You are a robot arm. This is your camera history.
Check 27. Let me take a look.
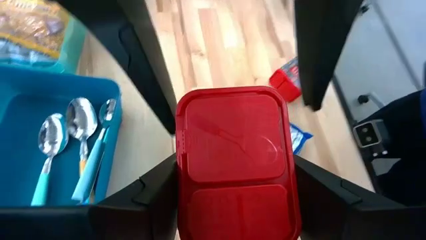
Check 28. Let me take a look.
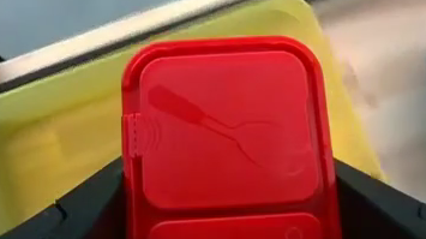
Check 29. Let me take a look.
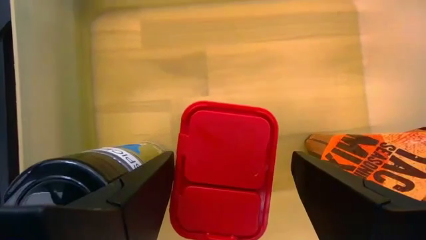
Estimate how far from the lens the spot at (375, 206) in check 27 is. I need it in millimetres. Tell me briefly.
Looks like 57 mm.

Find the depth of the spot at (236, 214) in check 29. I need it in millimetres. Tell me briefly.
Roughly 100 mm from the viewpoint.

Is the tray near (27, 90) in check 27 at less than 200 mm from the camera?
no

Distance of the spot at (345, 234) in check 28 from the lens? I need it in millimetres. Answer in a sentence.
It's 88 mm away.

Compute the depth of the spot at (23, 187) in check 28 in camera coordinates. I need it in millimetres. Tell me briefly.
Maybe 295 mm.

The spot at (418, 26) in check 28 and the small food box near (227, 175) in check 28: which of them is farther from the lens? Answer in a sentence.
It would be the spot at (418, 26) in check 28.

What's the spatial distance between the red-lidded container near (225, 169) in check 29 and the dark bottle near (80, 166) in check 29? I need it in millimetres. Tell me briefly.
Straight line: 59 mm.

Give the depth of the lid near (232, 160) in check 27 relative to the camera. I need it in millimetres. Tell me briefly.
81 mm or so.

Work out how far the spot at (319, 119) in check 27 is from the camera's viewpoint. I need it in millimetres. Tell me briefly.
438 mm.

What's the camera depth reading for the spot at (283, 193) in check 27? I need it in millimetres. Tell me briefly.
About 79 mm.

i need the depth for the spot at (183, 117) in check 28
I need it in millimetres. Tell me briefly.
84 mm.

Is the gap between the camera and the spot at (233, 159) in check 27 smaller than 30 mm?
no

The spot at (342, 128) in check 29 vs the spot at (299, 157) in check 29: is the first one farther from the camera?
yes

